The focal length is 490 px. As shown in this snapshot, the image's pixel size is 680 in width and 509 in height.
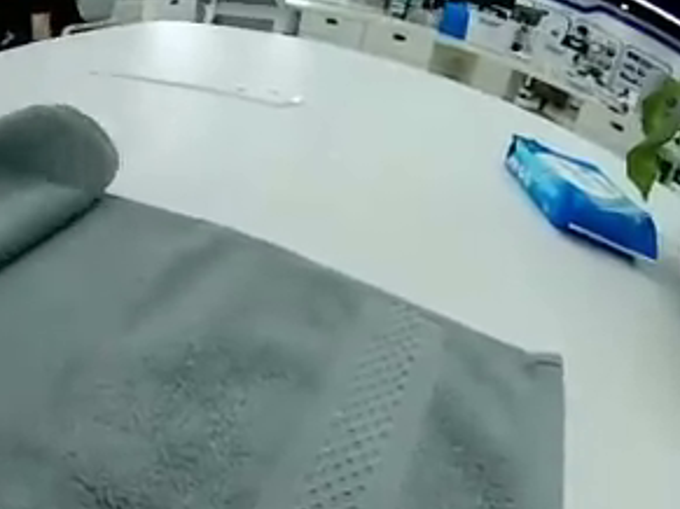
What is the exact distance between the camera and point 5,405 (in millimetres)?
135

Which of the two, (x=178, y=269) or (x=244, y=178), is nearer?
(x=178, y=269)

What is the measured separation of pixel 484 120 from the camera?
68.8 centimetres

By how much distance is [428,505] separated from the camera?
0.139m

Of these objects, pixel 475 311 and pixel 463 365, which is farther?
pixel 475 311

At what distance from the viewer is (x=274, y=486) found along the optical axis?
0.437 feet

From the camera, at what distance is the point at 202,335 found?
0.603ft

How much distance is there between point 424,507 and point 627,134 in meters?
2.690

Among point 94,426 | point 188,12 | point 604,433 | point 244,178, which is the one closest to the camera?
point 94,426

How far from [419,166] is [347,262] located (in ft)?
0.633

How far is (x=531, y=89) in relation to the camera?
486.0 cm

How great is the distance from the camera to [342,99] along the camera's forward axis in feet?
1.888

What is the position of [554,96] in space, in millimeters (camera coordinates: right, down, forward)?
(2239, -1815, 4743)

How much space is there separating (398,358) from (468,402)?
0.034 metres

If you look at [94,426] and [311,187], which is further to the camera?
[311,187]

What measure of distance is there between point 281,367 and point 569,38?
681.3 cm

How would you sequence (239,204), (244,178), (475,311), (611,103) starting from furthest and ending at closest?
(611,103) → (244,178) → (239,204) → (475,311)

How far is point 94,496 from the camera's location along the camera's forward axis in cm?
11.6

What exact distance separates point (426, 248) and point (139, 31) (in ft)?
3.235

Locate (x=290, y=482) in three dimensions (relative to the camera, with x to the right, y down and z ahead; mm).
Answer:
(-14, 68, 136)

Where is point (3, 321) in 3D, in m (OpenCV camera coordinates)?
(-0.137, 0.018, 0.168)

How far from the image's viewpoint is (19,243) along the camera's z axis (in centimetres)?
20.7

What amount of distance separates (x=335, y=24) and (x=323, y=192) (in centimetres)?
262.7
